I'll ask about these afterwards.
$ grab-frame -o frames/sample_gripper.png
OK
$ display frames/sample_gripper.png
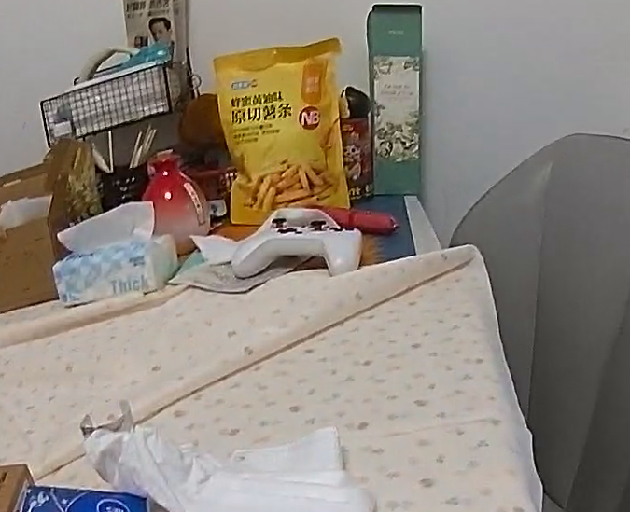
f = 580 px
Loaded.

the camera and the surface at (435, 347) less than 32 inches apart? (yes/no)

Yes.

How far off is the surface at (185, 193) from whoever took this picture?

31.5 inches.

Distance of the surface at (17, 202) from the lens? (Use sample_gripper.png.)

27.4 inches.

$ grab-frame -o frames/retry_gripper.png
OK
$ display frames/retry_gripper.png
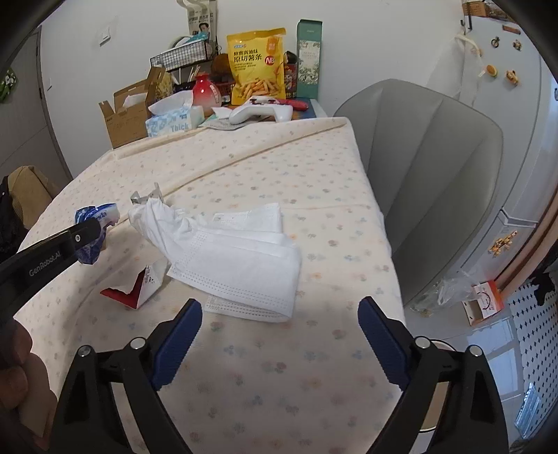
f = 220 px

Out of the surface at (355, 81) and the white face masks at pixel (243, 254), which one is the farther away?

The surface at (355, 81).

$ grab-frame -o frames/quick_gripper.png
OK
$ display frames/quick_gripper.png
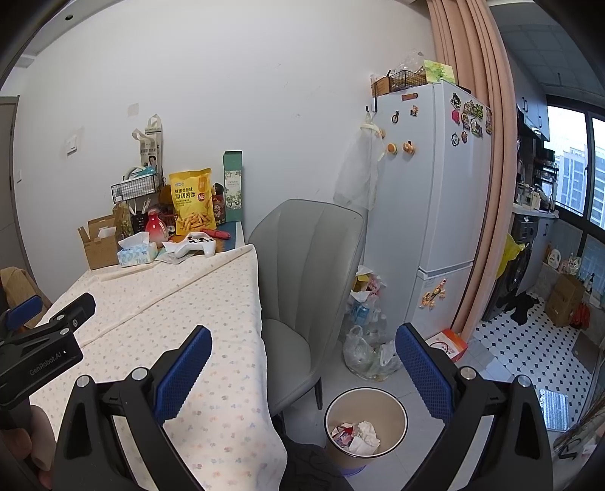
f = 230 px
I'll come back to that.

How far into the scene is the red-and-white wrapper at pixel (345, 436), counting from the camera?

25.2 inches.

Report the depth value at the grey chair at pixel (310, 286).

29.8 inches.

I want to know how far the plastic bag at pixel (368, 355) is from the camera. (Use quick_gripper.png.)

41.8 inches.

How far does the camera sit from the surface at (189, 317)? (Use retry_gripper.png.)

3.7 inches.

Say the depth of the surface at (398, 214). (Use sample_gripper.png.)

35.8 inches.

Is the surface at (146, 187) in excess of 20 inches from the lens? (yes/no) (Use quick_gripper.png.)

Yes.

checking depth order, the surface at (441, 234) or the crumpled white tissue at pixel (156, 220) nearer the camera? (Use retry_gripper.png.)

The crumpled white tissue at pixel (156, 220).

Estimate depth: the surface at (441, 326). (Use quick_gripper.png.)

47.1 inches.

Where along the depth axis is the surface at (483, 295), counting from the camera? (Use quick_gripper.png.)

40.0 inches.

